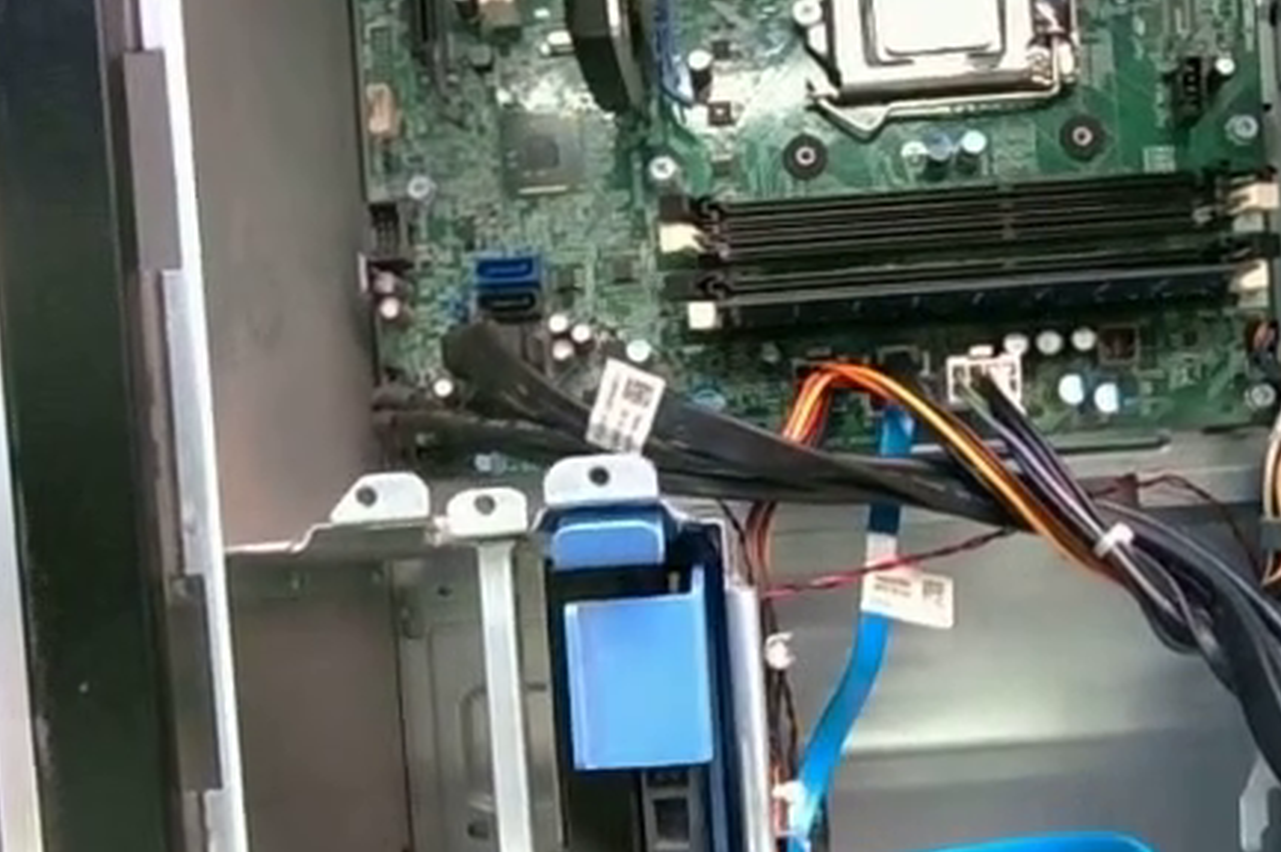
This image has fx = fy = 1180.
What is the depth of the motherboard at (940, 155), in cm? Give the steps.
Actual span ≈ 24.3 cm
Opposite edges: (365, 155), (1264, 155)
Span in pixels = 1264 − 365 = 899 px
Depth = focal length × actual span / span in pixels = 1180 × 24.3 / 899 = 31.9 cm
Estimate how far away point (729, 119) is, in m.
0.314
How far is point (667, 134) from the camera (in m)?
0.316
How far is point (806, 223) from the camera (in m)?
0.308
